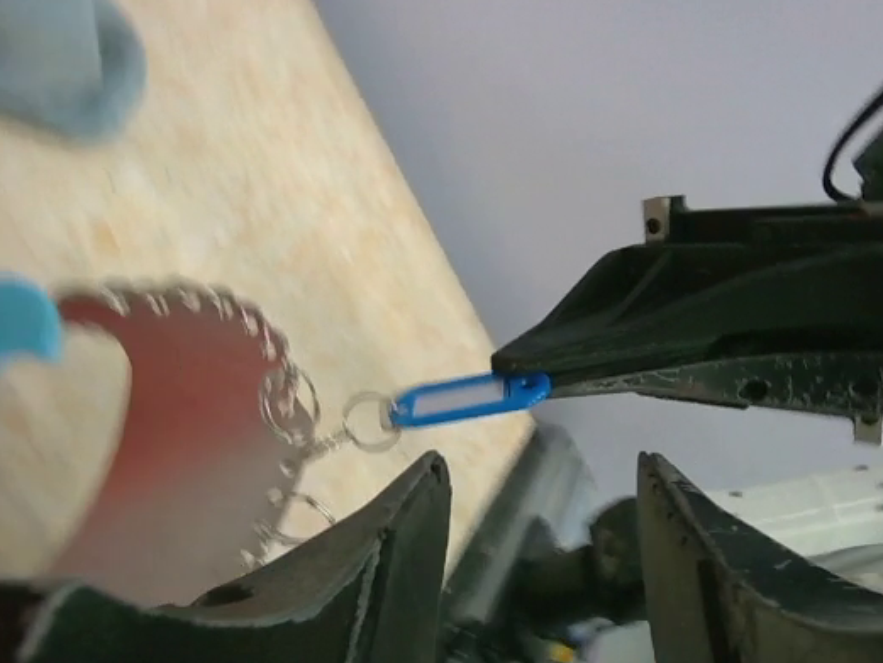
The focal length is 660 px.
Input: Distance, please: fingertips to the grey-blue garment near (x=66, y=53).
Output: around 11.5 inches
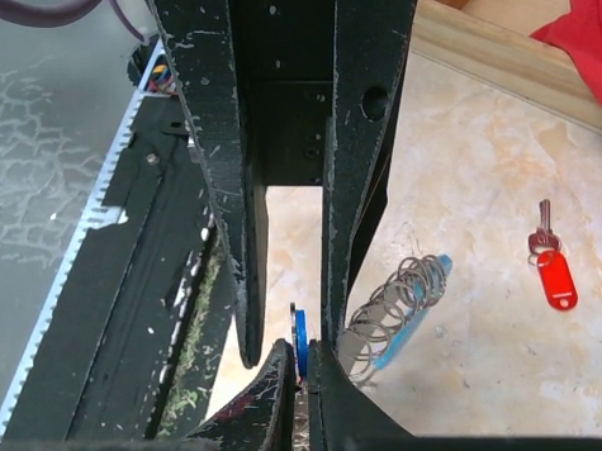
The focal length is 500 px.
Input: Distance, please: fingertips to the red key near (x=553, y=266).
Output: around 11.8 inches
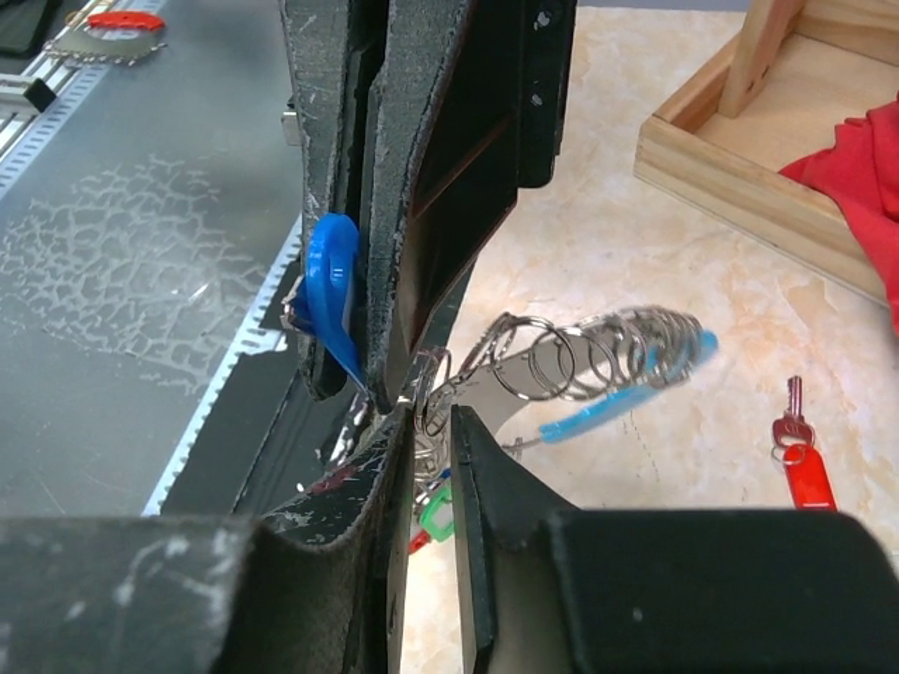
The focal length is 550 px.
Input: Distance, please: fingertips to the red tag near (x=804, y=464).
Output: around 11.6 inches
